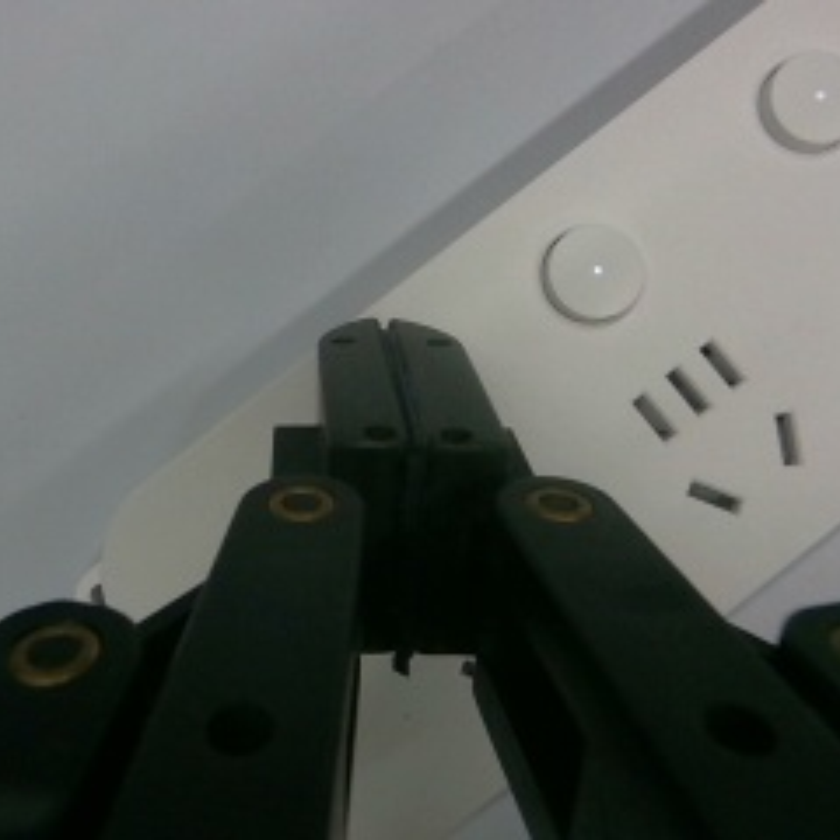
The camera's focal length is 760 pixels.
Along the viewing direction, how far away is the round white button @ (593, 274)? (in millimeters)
About 111 millimeters.
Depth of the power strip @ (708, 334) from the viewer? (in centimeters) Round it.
I'd estimate 11 centimeters.
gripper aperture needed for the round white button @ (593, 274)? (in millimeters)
14 millimeters or so.
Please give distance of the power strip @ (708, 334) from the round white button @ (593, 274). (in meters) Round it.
Roughly 0.02 meters.
